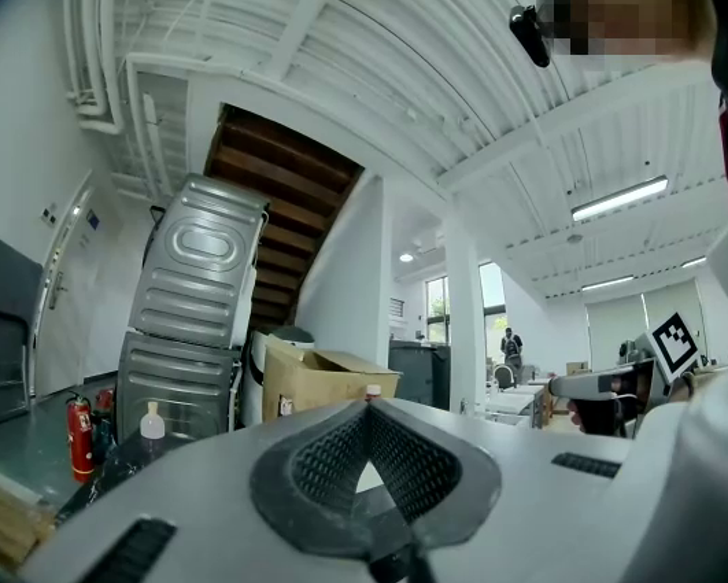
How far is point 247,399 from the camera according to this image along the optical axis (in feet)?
4.314

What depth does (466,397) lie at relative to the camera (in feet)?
4.858

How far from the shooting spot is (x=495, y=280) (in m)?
6.264

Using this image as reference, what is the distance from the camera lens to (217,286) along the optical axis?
836mm

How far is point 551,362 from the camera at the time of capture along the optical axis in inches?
176.14

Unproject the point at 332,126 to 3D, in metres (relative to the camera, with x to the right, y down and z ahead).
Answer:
(-0.216, -1.156, 1.233)

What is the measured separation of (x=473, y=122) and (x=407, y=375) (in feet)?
6.765

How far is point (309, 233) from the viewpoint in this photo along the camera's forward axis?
2.077 meters

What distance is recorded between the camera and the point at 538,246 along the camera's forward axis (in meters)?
2.625

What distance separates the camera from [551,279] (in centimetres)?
384.6

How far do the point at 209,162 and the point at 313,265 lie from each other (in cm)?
153.7

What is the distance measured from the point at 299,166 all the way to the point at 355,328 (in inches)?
56.53

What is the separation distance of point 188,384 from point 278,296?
185.1cm

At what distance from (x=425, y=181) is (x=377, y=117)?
66.6cm

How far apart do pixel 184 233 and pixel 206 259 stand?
0.557 feet

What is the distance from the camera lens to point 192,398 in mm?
665

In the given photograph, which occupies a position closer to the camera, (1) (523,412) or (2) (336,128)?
(2) (336,128)

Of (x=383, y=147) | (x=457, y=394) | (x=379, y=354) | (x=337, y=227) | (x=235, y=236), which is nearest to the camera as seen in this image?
(x=235, y=236)

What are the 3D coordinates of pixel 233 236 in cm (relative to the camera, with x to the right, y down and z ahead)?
(-64.8, -28.0, 91.9)

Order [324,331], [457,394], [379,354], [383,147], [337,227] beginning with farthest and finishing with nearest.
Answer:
[337,227]
[324,331]
[457,394]
[383,147]
[379,354]

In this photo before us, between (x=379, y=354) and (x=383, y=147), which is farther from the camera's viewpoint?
(x=383, y=147)

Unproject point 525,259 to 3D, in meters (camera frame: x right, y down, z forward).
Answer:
(2.947, -0.602, 3.216)

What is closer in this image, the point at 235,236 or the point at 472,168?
the point at 235,236
